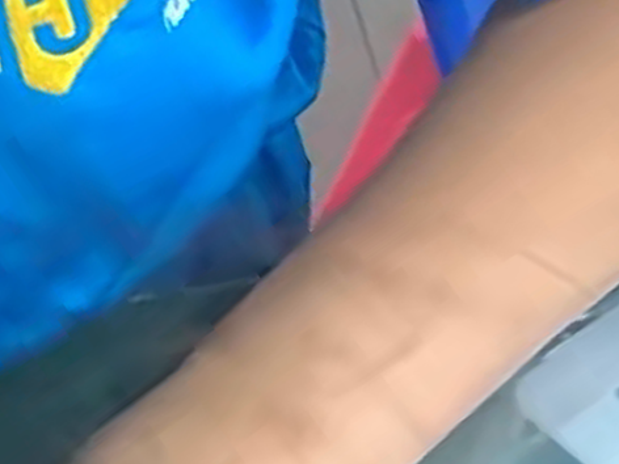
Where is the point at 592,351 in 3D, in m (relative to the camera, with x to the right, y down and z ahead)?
(0.076, 0.032, 0.280)

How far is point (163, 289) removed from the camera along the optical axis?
0.241 meters

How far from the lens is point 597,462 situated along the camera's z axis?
0.866ft

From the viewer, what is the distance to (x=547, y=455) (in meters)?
0.265

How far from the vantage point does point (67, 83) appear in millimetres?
169

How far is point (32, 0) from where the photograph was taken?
0.515 feet

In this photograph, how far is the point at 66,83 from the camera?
0.169 meters

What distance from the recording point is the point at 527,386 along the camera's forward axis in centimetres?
27.6

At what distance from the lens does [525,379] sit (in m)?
0.277

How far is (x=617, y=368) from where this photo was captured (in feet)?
0.908

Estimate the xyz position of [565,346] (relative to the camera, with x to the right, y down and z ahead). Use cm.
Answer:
(6.9, 3.1, 28.1)
